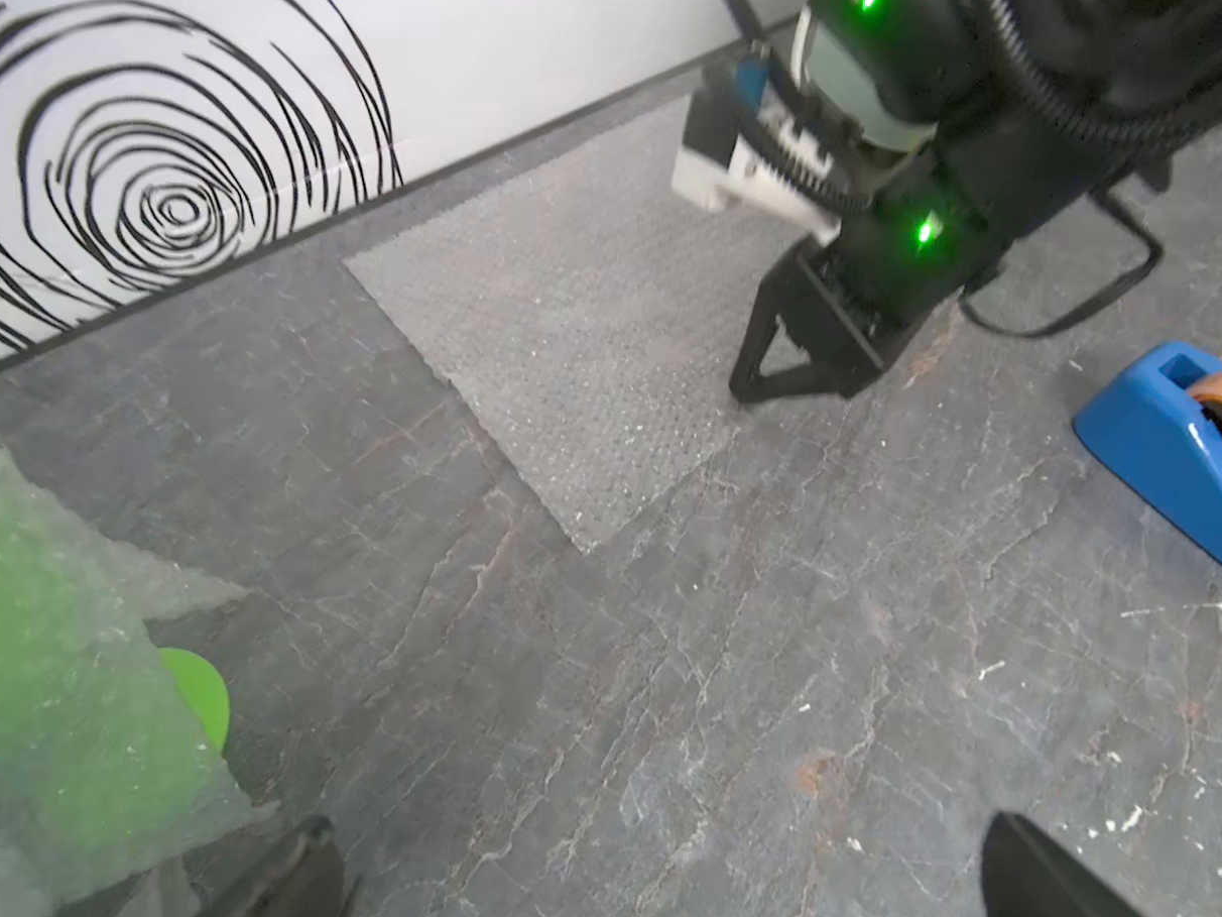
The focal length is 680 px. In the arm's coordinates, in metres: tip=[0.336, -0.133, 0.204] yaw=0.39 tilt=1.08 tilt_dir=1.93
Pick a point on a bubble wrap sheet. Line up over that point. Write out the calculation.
Bubble wrap sheet: pixel (568, 292)
Going straight down, the gripper lands at: (630, 912)
Offset right in the picture ≈ -0.047 m
Offset up in the picture ≈ 0.312 m
Picture right, in the arm's axes = (cos(yaw), sin(yaw)) = (cos(0.39), sin(0.39)) = (0.925, 0.380)
Picture up, in the arm's axes = (-sin(yaw), cos(yaw)) = (-0.380, 0.925)
Move = offset right * picture right + offset up * picture up = -0.047 * (0.925, 0.380) + 0.312 * (-0.380, 0.925) = (-0.162, 0.271) m
Target = tip + move = (0.336, -0.133) + (-0.162, 0.271) = (0.174, 0.138) m
Distance to move = sqrt((-0.162)^2 + 0.271^2) = 0.316 m
Already lined up (within 0.02 m)? 0.316 >= 0.02, so no
